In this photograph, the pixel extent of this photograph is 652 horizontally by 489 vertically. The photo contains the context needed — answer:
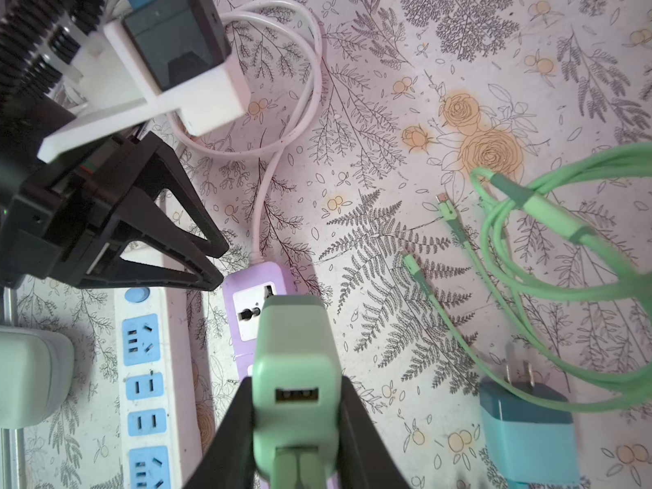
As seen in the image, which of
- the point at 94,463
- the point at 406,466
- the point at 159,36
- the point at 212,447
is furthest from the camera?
the point at 94,463

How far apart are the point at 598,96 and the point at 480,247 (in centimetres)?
13.4

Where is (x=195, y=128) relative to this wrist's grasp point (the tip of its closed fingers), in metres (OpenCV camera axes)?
(-0.045, -0.095, 0.017)

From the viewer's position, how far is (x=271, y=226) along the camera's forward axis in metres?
0.236

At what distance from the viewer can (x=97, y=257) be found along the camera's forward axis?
129mm

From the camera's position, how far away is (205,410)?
0.222 m

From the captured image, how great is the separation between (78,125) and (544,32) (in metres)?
0.323

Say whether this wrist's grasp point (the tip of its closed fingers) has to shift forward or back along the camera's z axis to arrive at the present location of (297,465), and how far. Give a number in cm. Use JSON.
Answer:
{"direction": "back", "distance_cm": 2.1}

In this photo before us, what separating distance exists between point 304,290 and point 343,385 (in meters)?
0.140

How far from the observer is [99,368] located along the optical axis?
0.776 ft

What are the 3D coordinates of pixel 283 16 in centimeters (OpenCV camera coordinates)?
(-4.2, -20.9, 26.0)

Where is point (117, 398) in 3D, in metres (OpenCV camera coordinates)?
(-0.189, 0.131, 0.231)

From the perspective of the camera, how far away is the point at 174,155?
0.547ft

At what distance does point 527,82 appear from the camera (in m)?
0.229

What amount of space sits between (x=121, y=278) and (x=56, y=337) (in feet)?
0.520

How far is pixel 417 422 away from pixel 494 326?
8.5 cm

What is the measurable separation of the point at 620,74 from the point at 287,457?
31.8 cm

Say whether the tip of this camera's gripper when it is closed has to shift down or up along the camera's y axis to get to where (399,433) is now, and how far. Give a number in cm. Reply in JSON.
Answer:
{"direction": "down", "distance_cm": 7.9}

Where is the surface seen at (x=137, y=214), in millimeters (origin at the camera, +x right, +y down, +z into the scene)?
(-93, -14, 125)

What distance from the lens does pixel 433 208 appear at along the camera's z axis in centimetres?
22.5

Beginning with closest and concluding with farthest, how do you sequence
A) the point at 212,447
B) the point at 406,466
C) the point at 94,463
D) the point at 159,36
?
the point at 212,447, the point at 159,36, the point at 406,466, the point at 94,463

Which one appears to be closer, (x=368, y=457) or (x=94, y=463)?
(x=368, y=457)

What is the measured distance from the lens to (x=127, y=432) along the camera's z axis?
0.650 feet

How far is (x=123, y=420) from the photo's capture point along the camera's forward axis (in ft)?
0.655

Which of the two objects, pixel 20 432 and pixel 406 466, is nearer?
pixel 406 466

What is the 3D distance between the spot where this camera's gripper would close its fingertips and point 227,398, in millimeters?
162

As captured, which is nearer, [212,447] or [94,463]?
[212,447]
